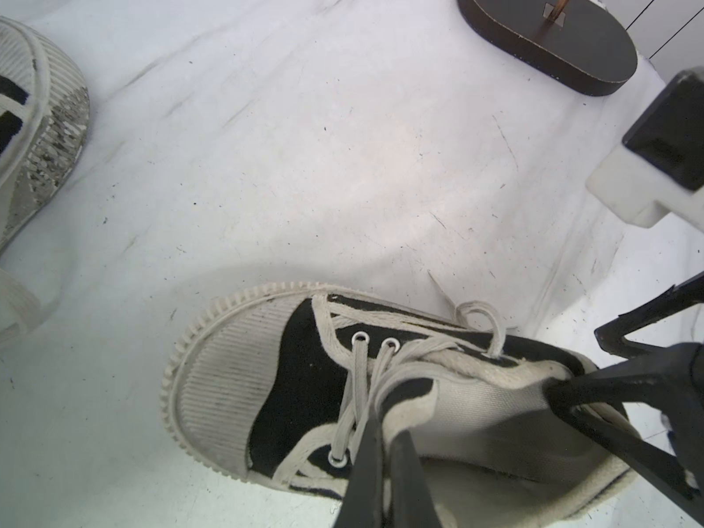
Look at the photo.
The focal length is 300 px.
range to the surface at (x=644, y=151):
10.1 cm
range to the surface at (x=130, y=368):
17.6 cm
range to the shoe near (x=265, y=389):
12.2 cm
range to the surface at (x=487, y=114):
27.0 cm
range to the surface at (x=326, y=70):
25.3 cm
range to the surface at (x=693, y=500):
9.7 cm
